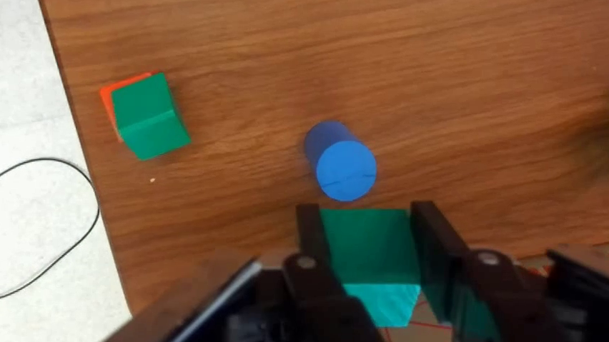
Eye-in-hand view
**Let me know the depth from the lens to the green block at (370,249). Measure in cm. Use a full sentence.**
The distance between the lens and the green block at (370,249) is 15.8 centimeters.

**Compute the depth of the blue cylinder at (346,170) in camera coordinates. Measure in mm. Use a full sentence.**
Measured from the camera, the blue cylinder at (346,170) is 245 millimeters away.

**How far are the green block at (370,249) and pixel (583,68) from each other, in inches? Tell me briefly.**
Straight-line distance, the green block at (370,249) to pixel (583,68): 8.4 inches.

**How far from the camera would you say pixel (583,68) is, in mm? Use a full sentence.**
Pixel (583,68) has a depth from the camera of 302 millimeters.

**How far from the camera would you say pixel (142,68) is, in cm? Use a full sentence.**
Along the camera's viewing axis, pixel (142,68) is 28.3 centimeters out.

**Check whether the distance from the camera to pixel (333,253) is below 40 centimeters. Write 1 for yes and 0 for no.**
1

